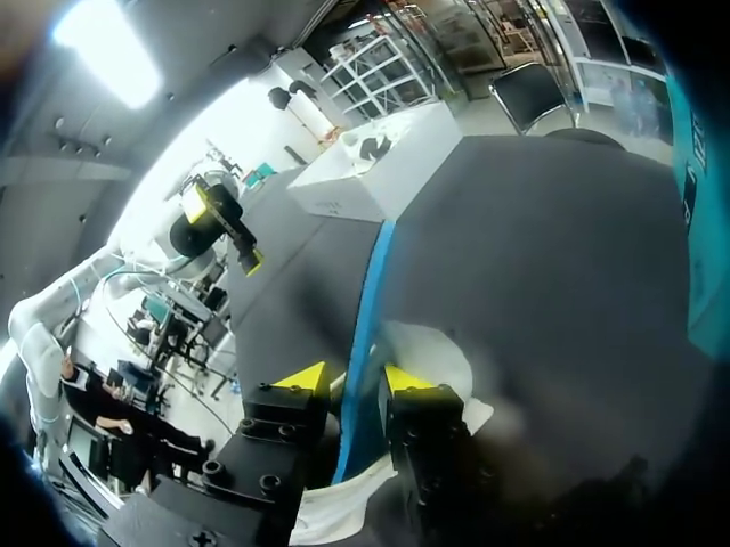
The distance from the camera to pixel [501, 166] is 30.7 cm.
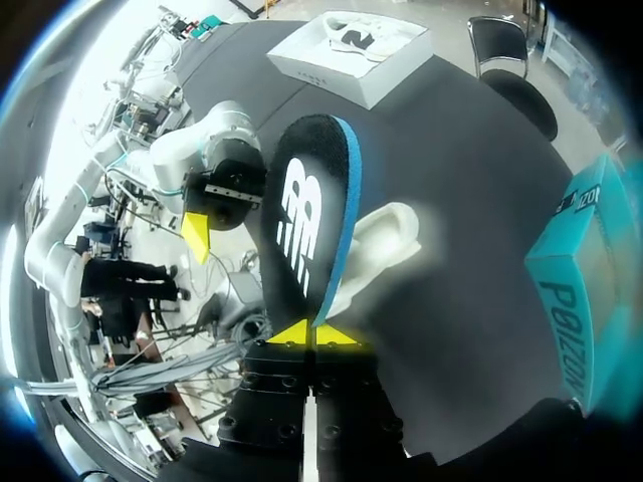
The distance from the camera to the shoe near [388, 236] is 28.7 cm.
